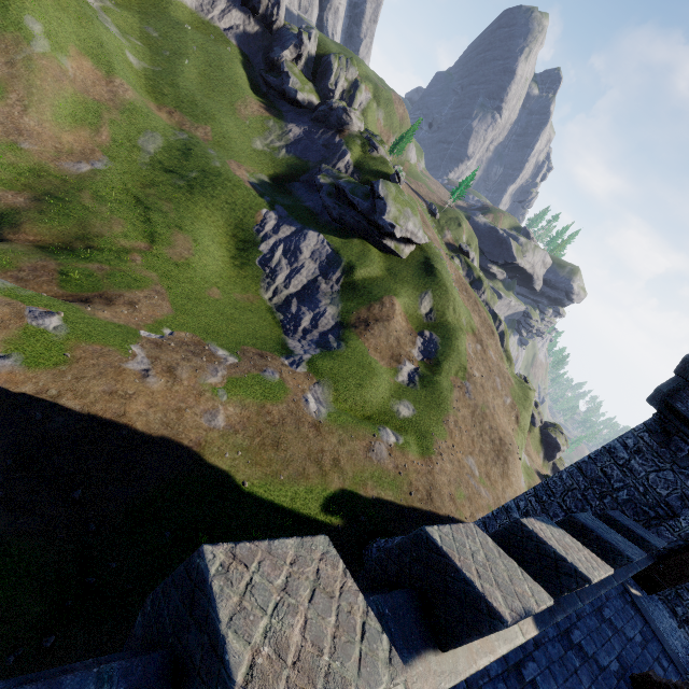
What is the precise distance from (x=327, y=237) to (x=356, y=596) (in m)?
44.4

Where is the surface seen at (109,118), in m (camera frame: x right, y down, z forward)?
(-25.73, -24.67, 37.69)

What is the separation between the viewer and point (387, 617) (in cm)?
391

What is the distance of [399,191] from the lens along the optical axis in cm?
4838

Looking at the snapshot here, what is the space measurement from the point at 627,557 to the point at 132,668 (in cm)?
933

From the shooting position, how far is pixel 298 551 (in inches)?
126

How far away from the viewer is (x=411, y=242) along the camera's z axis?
165 ft

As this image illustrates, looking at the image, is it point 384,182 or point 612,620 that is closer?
point 612,620

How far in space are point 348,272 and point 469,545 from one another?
3988 cm

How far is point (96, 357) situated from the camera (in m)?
18.0

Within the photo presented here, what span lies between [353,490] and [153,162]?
41.4 metres

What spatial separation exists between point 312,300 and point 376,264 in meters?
11.1

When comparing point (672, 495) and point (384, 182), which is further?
point (384, 182)

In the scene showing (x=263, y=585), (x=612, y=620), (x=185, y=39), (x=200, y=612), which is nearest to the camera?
(x=200, y=612)

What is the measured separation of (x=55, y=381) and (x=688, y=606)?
3027 centimetres

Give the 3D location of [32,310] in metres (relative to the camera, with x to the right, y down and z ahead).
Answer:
(-16.21, -1.76, 17.92)

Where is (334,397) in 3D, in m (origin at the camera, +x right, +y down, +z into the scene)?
(-0.86, 4.48, 28.97)

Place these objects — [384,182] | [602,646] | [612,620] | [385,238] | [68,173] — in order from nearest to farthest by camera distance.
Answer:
[602,646], [612,620], [68,173], [384,182], [385,238]

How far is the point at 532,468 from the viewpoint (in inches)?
1873

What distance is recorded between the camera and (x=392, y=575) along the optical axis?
475cm

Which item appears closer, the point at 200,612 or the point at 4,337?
the point at 200,612

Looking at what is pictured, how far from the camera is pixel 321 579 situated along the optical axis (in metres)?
3.01

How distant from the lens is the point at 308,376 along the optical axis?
2914cm
